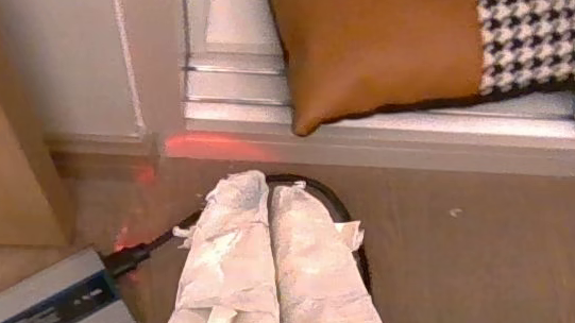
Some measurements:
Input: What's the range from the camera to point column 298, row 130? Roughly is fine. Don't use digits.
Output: Seventy-one centimetres
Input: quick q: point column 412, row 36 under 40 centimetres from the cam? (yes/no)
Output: No
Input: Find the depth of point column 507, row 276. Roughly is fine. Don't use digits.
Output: Eighty-one centimetres
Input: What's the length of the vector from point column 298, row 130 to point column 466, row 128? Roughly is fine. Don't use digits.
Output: Twenty-one centimetres
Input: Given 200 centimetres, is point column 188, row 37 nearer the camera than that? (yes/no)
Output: Yes
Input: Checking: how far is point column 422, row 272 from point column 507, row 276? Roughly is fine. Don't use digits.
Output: Nine centimetres
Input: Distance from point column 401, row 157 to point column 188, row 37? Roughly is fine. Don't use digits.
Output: Twenty-nine centimetres
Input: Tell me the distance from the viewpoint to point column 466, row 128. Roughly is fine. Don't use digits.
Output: Eighty-one centimetres
